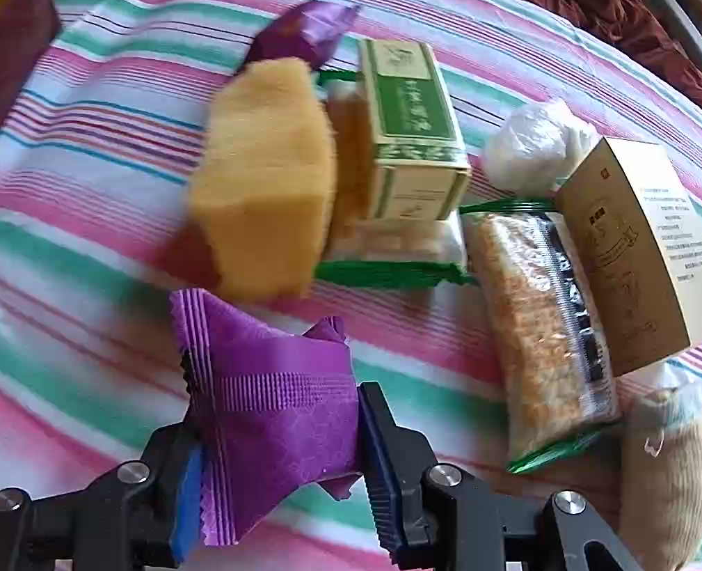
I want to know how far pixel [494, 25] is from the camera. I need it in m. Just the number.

0.261

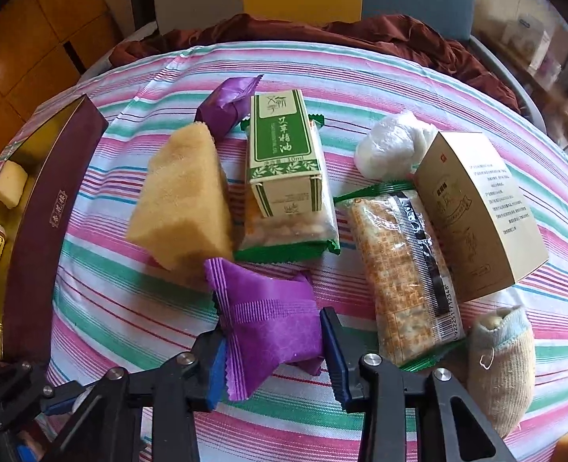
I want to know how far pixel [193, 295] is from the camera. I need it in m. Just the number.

0.128

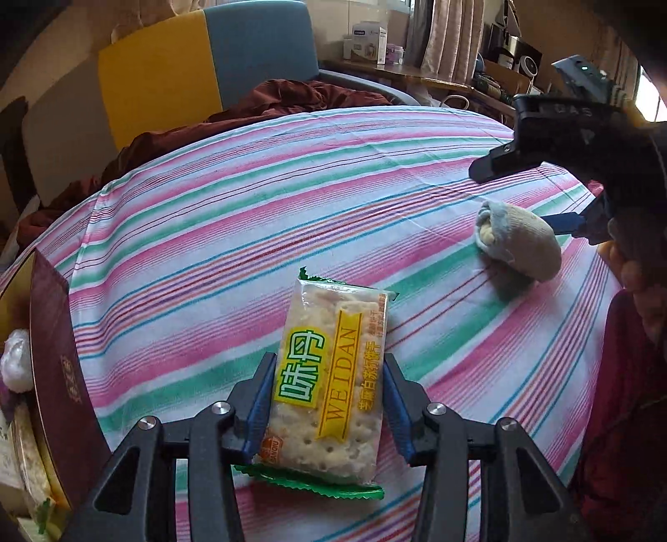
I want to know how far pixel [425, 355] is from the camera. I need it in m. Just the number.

0.131

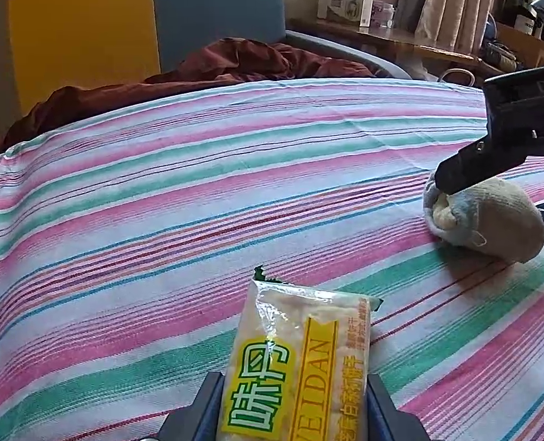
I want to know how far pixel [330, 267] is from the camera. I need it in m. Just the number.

0.169

